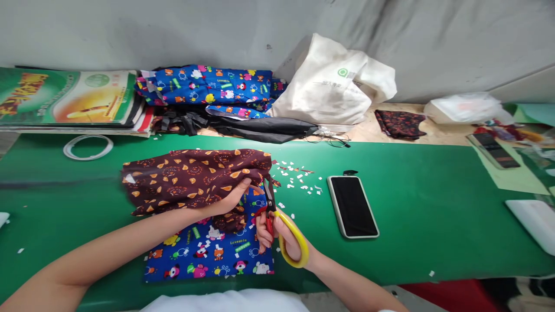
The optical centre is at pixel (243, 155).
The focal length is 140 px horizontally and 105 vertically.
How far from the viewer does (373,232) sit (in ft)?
0.96

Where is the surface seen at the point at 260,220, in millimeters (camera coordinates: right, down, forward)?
(28, 146, 234)

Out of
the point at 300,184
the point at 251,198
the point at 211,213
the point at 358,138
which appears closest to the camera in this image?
the point at 211,213

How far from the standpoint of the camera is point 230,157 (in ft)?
0.87

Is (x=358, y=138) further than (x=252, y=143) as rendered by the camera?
Yes

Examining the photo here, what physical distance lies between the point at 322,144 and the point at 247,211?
0.30 metres

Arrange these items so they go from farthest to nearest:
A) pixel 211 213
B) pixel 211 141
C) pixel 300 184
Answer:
pixel 211 141 > pixel 300 184 > pixel 211 213

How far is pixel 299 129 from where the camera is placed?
359mm

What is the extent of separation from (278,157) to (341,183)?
16.6 cm

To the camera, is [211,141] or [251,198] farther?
[211,141]

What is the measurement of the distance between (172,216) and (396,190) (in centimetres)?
51.6

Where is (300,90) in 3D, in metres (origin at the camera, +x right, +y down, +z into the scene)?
(0.133, -0.203, 0.325)

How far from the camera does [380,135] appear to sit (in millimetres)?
428

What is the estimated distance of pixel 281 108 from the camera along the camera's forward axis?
0.35m

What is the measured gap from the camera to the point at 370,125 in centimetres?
44.3

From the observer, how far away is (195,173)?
293 mm

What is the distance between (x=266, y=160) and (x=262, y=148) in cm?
15.2

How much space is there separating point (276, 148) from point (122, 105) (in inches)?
14.93

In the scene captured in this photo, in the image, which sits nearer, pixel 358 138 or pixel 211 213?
pixel 211 213

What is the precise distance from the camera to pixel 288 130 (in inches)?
14.15

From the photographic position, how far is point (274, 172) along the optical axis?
33.5cm

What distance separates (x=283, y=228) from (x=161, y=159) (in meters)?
0.30

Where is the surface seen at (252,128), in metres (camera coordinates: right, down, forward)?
(0.022, -0.092, 0.356)
